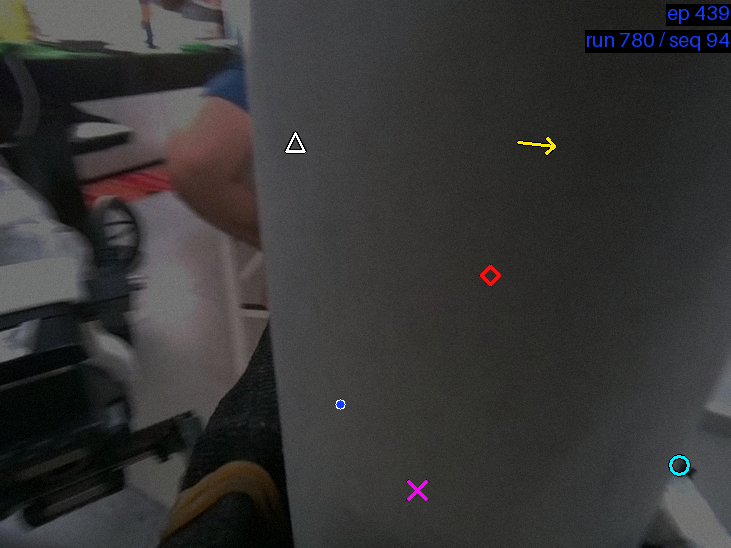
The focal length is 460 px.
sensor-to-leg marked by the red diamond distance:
1.9 inches.
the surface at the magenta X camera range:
2.3 inches.
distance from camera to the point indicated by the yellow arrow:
1.7 inches.
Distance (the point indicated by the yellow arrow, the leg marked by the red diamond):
0.5 inches.
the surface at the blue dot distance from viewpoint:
2.3 inches.
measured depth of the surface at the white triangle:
2.0 inches.
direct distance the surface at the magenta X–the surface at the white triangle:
1.8 inches.
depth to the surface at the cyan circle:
2.5 inches.
